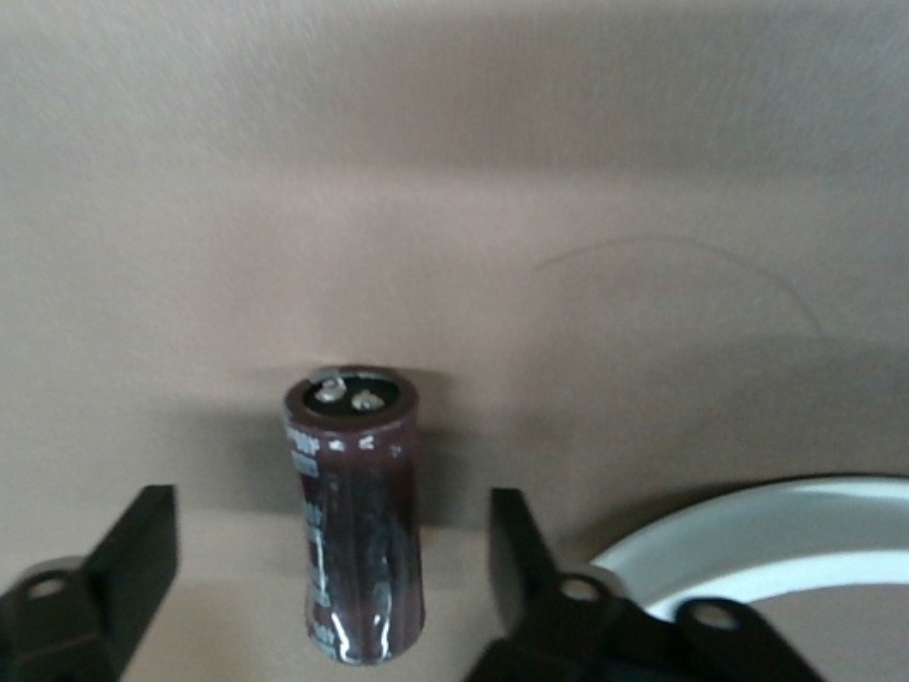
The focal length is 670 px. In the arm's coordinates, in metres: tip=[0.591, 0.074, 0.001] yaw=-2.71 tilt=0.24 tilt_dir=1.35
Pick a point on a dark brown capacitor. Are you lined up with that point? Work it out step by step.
Dark brown capacitor: at (356, 511)
Going straight down, the gripper lands at: (331, 535)
Error right in the image: about 0.009 m
Error up in the image: about 0.020 m
Image right, in the arm's axes = (cos(yaw), sin(yaw)) = (cos(-2.71), sin(-2.71)) = (-0.908, -0.418)
Image up, in the arm's axes = (-sin(yaw), cos(yaw)) = (0.418, -0.908)
Move = error right * image right + error up * image up = 0.009 * (-0.908, -0.418) + 0.020 * (0.418, -0.908) = (0.000, -0.022) m
Goal = tip + move = (0.591, 0.074) + (0.000, -0.022) = (0.591, 0.052) m
Length of the move = sqrt(0.000^2 + (-0.022)^2) = 0.022 m
Lined up (within 0.02 m)? 0.022 >= 0.02, so no
